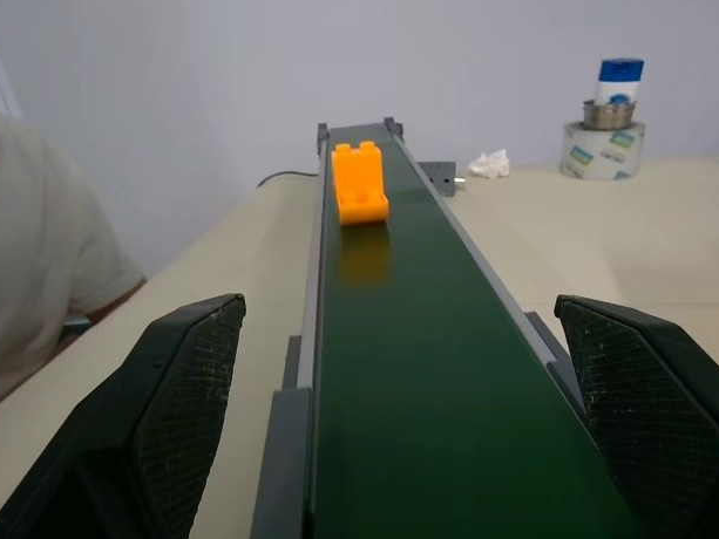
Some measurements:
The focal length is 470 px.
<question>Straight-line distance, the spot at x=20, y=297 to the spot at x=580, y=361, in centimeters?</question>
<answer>68.7 cm</answer>
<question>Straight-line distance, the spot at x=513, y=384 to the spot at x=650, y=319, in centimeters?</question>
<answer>6.8 cm</answer>
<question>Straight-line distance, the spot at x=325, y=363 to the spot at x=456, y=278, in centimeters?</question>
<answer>8.3 cm</answer>
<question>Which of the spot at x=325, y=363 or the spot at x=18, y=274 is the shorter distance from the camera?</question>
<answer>the spot at x=325, y=363</answer>
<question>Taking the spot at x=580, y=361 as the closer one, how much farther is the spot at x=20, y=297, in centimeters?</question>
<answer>49.2 cm</answer>
